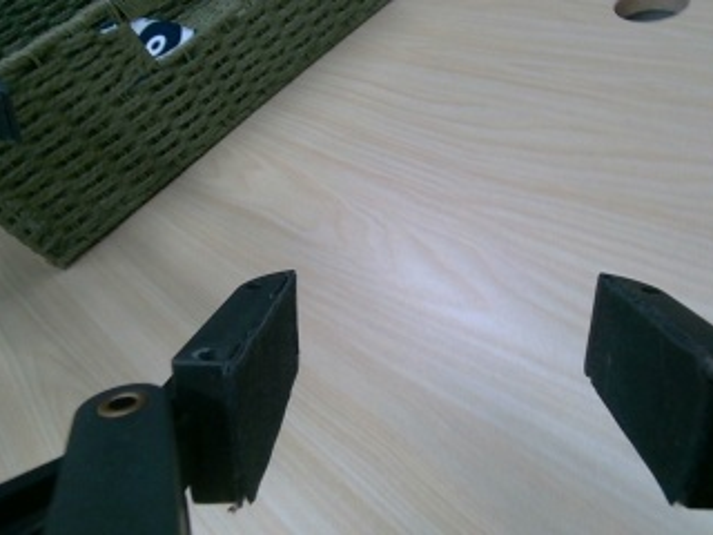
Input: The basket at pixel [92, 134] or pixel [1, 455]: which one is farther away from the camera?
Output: The basket at pixel [92, 134].
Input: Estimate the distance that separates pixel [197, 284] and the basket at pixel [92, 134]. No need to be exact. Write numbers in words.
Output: Thirteen centimetres.
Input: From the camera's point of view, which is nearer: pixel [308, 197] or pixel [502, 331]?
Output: Pixel [502, 331].
